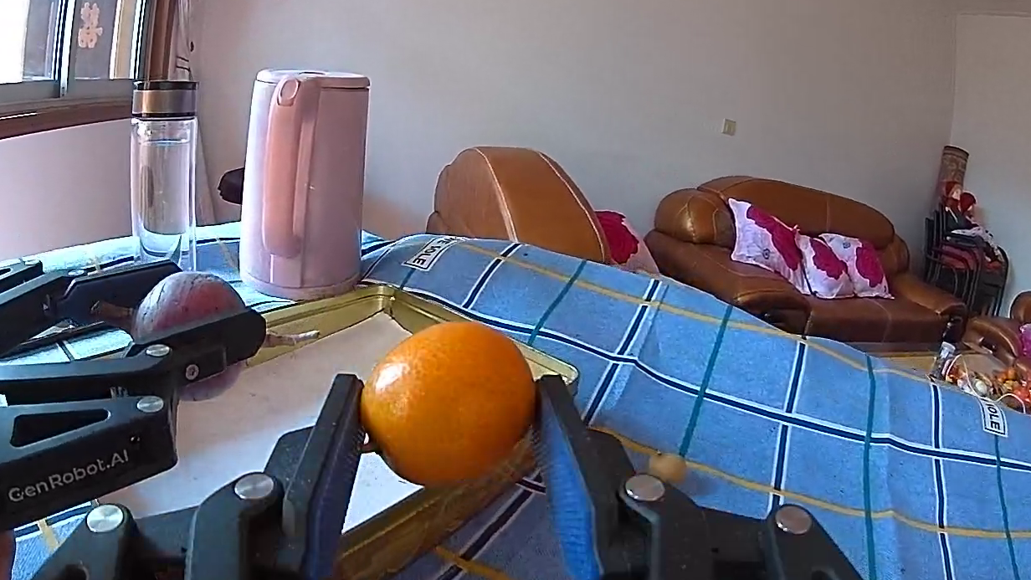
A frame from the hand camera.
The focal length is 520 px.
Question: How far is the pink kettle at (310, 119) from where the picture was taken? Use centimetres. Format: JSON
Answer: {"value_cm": 44.2}

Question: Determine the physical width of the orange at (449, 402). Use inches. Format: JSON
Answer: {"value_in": 1.5}

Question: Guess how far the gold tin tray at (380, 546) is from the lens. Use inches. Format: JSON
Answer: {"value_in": 7.6}

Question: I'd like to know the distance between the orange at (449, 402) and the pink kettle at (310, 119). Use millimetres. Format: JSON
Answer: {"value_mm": 394}

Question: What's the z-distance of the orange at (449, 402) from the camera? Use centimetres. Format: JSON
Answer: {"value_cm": 10.0}

